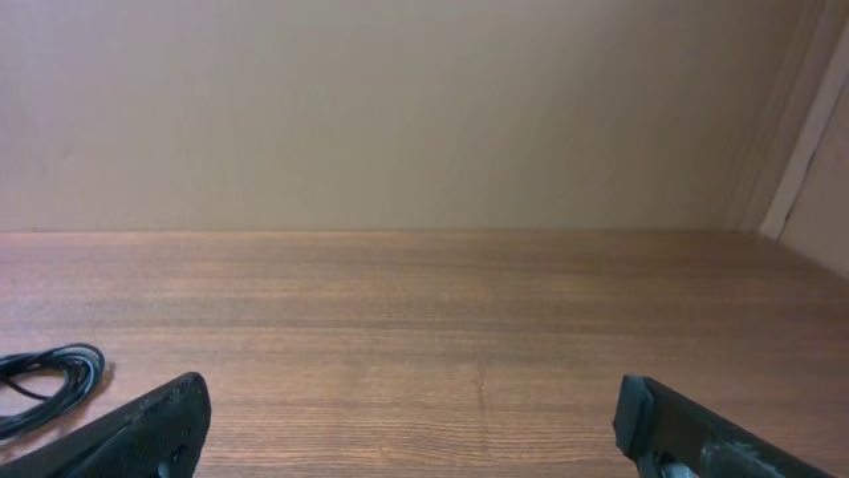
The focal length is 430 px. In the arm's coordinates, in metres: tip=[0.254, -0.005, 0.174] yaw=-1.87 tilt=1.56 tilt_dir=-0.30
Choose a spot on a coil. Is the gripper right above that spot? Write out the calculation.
Coil: at (53, 372)
Going straight down, the gripper lands: below the picture
Offset right in the picture ≈ -0.309 m
Offset up in the picture ≈ 0.203 m
Picture right, in the arm's axes = (cos(yaw), sin(yaw)) = (cos(-1.87), sin(-1.87)) = (-0.295, -0.956)
Picture up, in the arm's axes = (-sin(yaw), cos(yaw)) = (0.956, -0.295)
Move = offset right × picture right + offset up × picture up = -0.309 × (-0.295, -0.956) + 0.203 × (0.956, -0.295) = (0.285, 0.236) m
Target = tip + move = (0.254, -0.005) + (0.285, 0.236) = (0.539, 0.231) m
Distance to move = √(0.285² + 0.236²) = 0.370 m
Lined up (within 0.02 m)? 0.370 ≥ 0.02, so no
